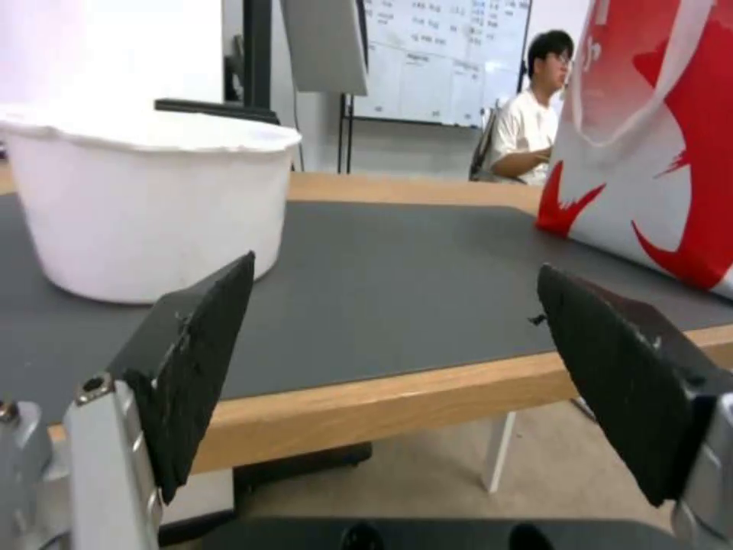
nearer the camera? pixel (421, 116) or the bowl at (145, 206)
The bowl at (145, 206) is in front.

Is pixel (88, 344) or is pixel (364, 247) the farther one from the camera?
Pixel (364, 247) is further away.

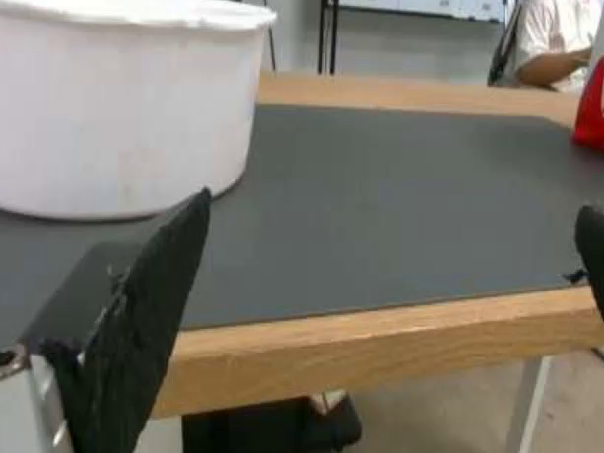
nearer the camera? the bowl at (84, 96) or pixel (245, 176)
The bowl at (84, 96) is in front.

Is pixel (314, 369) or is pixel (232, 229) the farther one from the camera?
Pixel (232, 229) is further away.

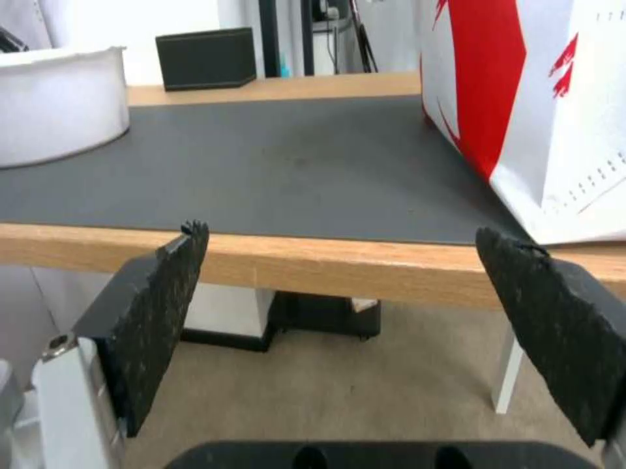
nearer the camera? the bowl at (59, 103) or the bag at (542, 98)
The bag is in front.

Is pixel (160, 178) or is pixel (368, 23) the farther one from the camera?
Pixel (368, 23) is further away.

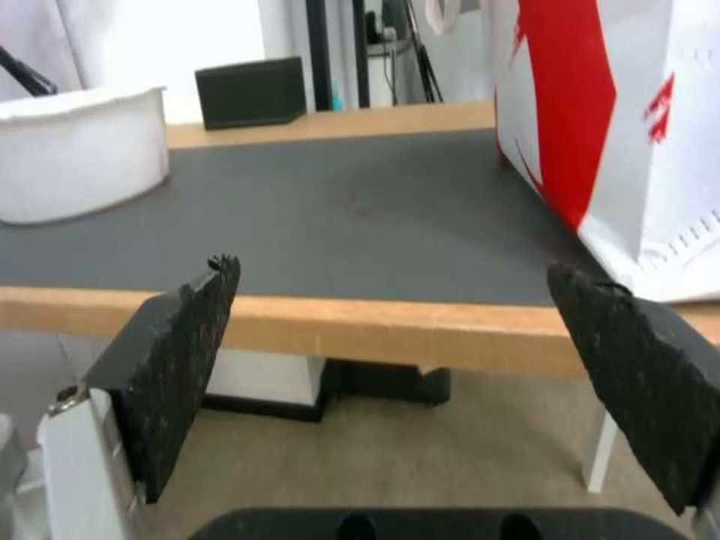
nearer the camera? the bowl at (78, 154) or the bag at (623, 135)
The bag is in front.

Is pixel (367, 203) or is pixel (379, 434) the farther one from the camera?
Pixel (379, 434) is further away.

